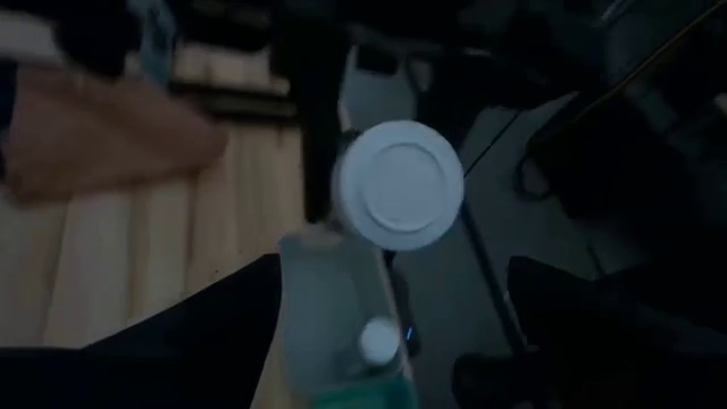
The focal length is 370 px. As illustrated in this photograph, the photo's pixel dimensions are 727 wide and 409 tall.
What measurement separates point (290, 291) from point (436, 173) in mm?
426

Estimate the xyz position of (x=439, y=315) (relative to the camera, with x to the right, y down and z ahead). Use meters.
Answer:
(0.311, 0.466, 1.583)

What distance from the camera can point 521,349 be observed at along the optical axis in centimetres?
163.9

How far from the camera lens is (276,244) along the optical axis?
55.1cm

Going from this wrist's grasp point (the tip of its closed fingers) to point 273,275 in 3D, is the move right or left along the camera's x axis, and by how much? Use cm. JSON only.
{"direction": "left", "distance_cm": 3.6}

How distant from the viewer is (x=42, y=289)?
1.370 feet

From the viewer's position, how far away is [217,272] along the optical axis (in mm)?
500

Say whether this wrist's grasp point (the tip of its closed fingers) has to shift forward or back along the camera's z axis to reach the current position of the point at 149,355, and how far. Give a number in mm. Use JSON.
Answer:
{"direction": "back", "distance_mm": 55}

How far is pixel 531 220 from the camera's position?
6.985ft

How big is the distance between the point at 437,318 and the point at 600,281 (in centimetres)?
79.8

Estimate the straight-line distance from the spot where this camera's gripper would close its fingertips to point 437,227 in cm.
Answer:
3.7

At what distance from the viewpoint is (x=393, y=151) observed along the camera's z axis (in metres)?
0.135

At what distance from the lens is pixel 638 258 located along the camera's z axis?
7.357ft

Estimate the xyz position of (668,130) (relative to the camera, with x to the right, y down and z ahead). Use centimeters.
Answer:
(175.6, -44.5, 212.5)

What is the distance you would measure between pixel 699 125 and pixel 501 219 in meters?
1.222

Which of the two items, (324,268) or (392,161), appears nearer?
(392,161)

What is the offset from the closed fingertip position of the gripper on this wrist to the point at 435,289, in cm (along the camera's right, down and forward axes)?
(29.8, 34.9, 153.8)

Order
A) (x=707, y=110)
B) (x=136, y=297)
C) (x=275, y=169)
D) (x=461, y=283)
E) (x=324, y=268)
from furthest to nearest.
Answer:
1. (x=707, y=110)
2. (x=461, y=283)
3. (x=275, y=169)
4. (x=324, y=268)
5. (x=136, y=297)

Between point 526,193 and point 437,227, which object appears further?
point 526,193

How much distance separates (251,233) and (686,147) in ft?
8.326

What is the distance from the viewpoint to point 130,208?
0.501 metres

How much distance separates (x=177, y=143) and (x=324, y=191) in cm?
45.2

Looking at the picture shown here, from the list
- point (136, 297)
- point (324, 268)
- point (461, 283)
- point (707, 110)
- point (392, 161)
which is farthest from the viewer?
point (707, 110)

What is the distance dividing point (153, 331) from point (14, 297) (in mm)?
499

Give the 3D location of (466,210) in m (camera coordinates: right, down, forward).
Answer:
(0.535, 0.022, 1.982)

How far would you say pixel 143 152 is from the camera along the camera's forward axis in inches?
20.27

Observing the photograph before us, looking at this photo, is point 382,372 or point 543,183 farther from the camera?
point 543,183
